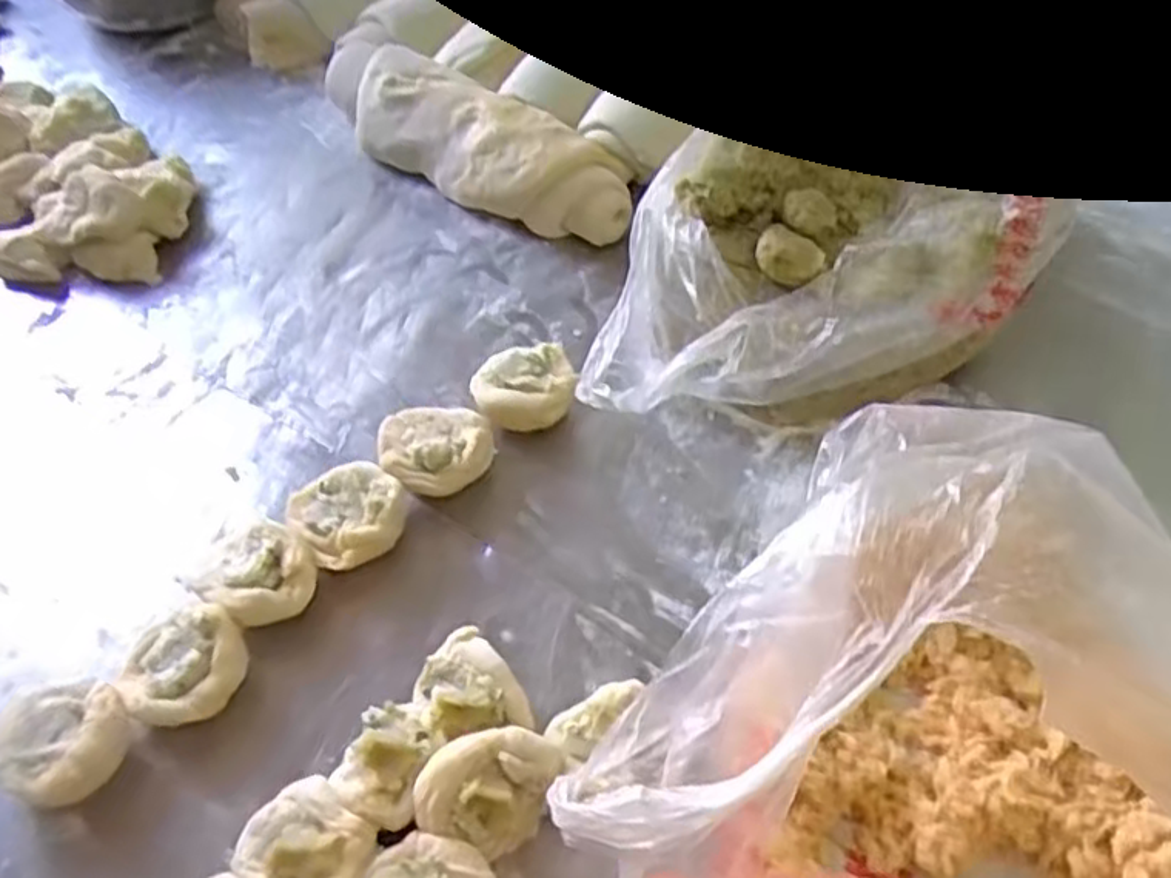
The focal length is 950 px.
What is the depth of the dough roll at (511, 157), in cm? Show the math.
Edge pixels: (357, 91), (631, 216)
Real size ≈ 18.8 cm
Size in pixels = √((631 − 357)² + (216 − 91)²) = 301 px
Depth = focal length × real size ÷ size in pixels = 950 × 18.8 ÷ 301 = 59.3 cm
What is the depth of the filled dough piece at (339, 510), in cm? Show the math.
Edge pixels: (308, 544), (401, 484)
Real size ≈ 5.1 cm
Size in pixels = √((401 − 308)² + (544 − 484)²) = 111 px
Depth = focal length × real size ÷ size in pixels = 950 × 5.1 ÷ 111 = 43.6 cm
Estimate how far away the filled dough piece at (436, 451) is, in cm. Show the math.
Edge pixels: (377, 451), (496, 451)
Real size ≈ 5.8 cm
Size in pixels = 496 − 377 = 119 px
Depth = focal length × real size ÷ size in pixels = 950 × 5.8 ÷ 119 = 46.3 cm
